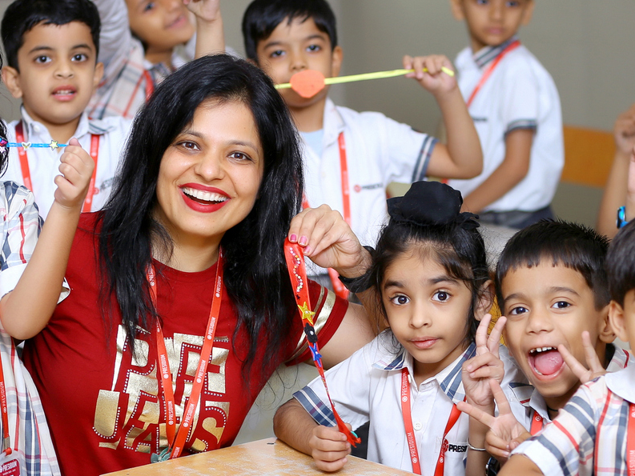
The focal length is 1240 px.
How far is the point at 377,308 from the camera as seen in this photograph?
2.62 m

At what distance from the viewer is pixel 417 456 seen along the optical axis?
2365mm

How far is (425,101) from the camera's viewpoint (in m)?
7.63

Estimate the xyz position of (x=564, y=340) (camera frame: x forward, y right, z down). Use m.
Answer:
(2.28, 0.46, 0.19)

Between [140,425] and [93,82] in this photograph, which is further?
[93,82]

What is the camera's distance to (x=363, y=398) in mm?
2452

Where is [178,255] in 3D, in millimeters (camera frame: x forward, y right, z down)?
(2447, -271, 34)

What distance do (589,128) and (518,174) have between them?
246 cm

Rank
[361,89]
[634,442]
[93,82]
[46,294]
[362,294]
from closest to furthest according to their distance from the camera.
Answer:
[634,442], [46,294], [362,294], [93,82], [361,89]

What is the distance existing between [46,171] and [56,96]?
222 millimetres

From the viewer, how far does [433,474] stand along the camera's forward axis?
7.73 feet

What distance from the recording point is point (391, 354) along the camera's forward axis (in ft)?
8.02

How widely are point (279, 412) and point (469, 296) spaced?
16.9 inches

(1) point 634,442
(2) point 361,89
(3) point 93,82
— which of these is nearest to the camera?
(1) point 634,442

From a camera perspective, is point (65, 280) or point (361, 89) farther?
point (361, 89)

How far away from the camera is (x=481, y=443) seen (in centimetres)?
226

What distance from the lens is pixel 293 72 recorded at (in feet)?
11.9

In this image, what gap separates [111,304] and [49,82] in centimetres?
125

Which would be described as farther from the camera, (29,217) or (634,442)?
(29,217)

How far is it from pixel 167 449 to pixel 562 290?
2.67 ft

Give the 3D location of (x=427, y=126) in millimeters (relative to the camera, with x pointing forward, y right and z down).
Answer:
(7616, 677, -692)

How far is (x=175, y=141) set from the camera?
240 centimetres

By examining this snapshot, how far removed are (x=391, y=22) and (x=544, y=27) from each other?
153 cm
